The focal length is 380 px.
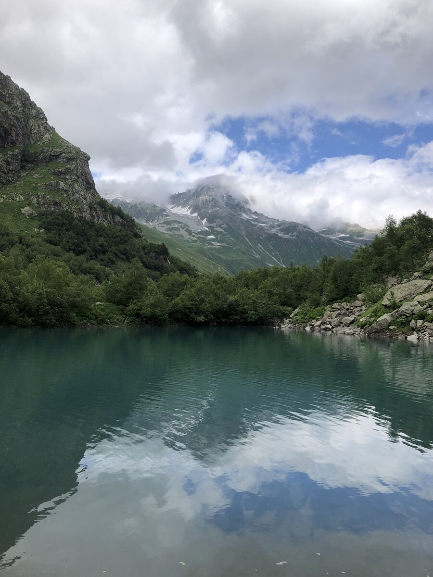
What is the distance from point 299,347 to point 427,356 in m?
18.6

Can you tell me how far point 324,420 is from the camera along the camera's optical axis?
22.2 m

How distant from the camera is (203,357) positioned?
47.6 metres

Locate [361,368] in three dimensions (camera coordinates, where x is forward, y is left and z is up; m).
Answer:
(39.78, -15.29, -8.47)

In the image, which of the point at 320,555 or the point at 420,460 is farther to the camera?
the point at 420,460

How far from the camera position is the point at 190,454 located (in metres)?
16.5

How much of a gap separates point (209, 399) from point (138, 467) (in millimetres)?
11700

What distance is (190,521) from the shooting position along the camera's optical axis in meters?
11.2

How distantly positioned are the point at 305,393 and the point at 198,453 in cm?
1461

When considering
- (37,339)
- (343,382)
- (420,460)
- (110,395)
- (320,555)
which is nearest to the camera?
(320,555)

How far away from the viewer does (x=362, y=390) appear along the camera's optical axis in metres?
30.3

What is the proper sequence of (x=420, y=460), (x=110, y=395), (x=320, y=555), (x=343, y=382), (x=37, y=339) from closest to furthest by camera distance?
(x=320, y=555) < (x=420, y=460) < (x=110, y=395) < (x=343, y=382) < (x=37, y=339)

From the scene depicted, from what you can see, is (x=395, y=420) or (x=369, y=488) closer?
(x=369, y=488)

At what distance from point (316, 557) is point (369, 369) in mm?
32510

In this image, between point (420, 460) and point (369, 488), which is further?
point (420, 460)

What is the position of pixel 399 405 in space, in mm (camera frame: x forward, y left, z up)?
(25391, -12358, -7908)

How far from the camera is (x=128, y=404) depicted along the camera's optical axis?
24422mm

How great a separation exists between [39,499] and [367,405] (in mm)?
21011

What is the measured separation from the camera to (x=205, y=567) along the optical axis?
9031mm

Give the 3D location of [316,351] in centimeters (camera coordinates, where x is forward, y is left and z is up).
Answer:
(5472, -1452, -920)

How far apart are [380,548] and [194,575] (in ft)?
16.5

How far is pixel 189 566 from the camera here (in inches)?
358

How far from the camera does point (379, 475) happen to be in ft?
49.2
